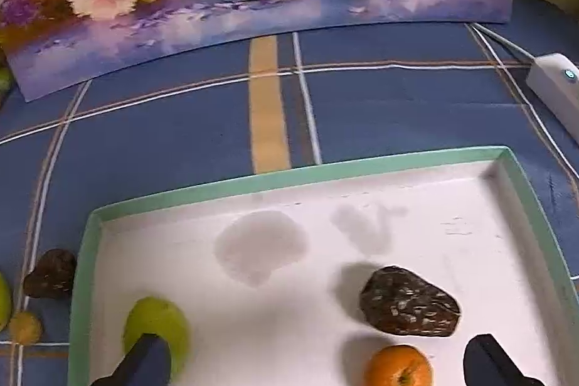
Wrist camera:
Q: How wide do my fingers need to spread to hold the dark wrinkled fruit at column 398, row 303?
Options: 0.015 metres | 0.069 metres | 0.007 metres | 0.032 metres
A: 0.032 metres
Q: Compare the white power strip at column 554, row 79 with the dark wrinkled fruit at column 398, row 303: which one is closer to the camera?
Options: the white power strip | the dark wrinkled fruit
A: the dark wrinkled fruit
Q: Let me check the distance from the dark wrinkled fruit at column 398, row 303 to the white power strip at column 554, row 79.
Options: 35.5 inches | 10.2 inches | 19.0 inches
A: 10.2 inches
